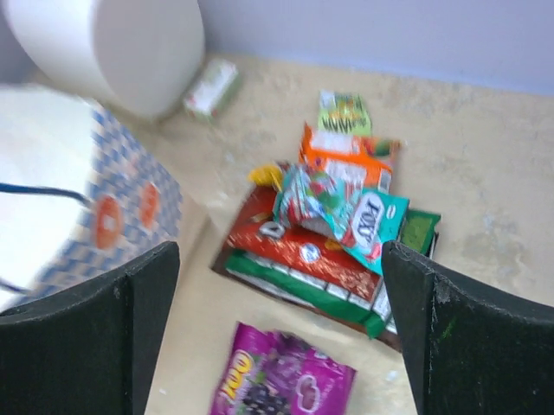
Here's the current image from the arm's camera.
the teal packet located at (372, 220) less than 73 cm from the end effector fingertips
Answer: Yes.
